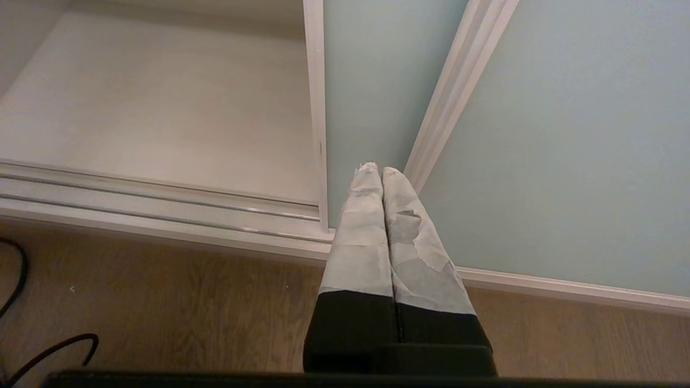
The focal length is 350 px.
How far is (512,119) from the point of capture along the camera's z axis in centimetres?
28.4

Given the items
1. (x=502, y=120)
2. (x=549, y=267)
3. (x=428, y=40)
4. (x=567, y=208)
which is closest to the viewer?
(x=428, y=40)

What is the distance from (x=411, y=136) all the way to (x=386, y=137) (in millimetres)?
26

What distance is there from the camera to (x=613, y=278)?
2.054ft

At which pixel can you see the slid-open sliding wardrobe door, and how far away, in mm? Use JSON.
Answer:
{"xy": [565, 134], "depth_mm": 298}

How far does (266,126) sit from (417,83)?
0.522 m

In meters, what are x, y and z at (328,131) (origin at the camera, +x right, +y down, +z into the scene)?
(-0.020, -0.066, 0.369)

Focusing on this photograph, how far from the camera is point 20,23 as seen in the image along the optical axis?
30.22 inches

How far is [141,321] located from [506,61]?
72.1 centimetres

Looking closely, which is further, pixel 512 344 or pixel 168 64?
pixel 168 64

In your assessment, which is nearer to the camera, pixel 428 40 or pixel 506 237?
pixel 428 40

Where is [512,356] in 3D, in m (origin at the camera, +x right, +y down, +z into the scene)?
(0.310, 0.304, 0.641)

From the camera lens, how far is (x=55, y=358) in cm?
60.9

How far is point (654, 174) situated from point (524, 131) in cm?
16.7

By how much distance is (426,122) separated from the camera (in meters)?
0.288

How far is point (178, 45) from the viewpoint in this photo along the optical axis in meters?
0.827

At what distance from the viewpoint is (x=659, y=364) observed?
65.1 centimetres

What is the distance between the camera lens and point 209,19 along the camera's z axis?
2.858 ft
